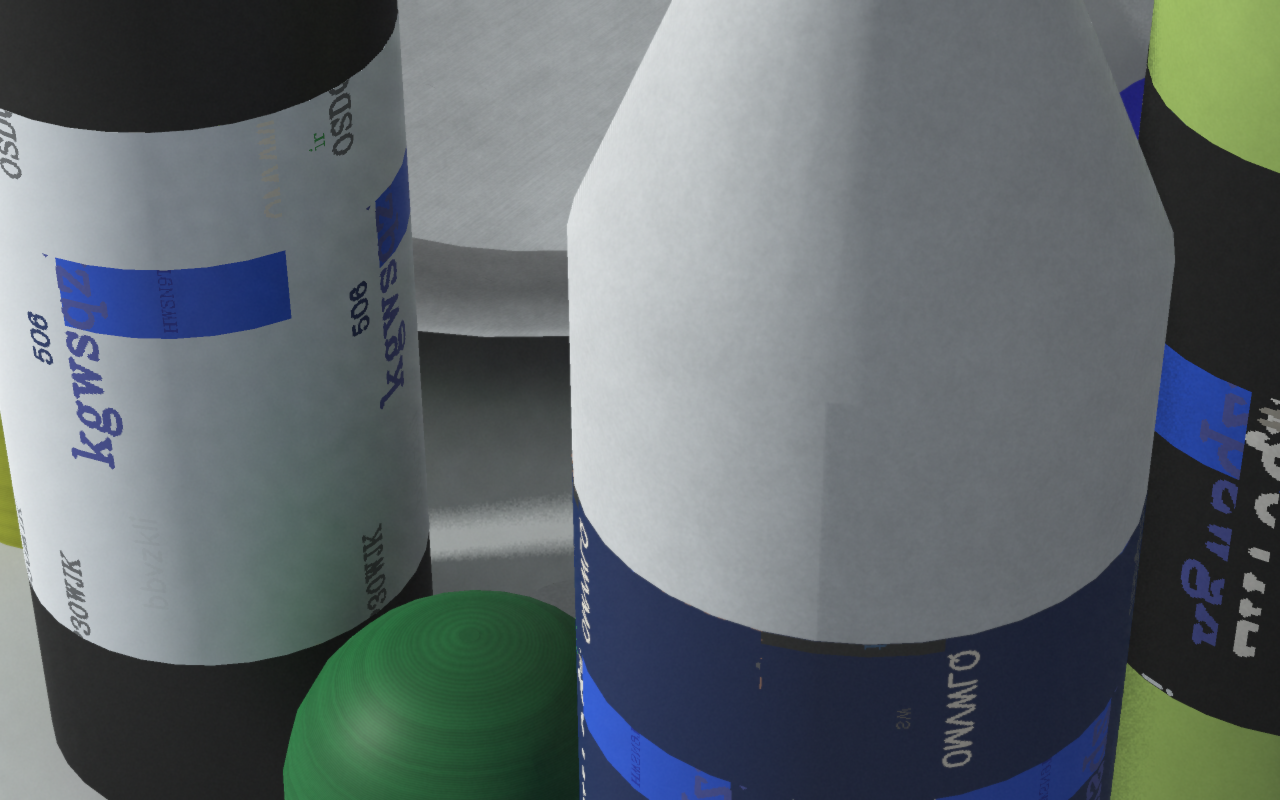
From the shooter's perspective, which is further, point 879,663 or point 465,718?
point 465,718

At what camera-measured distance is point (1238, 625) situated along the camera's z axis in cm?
49.3

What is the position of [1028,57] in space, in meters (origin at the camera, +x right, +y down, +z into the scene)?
(0.044, -0.039, 0.330)

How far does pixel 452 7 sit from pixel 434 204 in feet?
0.338

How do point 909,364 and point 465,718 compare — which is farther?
point 465,718

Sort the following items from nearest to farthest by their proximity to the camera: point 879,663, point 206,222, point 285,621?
point 879,663 → point 206,222 → point 285,621

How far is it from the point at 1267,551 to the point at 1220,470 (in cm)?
1.6

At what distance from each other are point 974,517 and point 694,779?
0.190 feet

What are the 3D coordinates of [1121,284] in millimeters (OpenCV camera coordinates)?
(57, -14, 343)

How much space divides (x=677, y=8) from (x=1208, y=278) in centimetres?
14.9

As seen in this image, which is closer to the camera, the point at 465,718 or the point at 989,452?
the point at 989,452

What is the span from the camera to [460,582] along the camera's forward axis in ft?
1.973

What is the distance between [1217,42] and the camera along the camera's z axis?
17.42 inches

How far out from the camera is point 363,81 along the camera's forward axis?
1.551 feet

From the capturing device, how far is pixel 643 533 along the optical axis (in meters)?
0.361

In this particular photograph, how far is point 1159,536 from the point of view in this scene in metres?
0.497

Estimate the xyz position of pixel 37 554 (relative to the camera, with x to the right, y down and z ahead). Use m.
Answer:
(-0.109, 0.028, 0.525)

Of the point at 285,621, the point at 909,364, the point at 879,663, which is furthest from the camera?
the point at 285,621

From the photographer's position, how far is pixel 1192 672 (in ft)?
1.656

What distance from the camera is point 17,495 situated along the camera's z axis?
0.525m

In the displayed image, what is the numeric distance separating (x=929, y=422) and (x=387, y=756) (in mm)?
167

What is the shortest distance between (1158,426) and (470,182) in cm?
27.5

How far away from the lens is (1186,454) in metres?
0.483
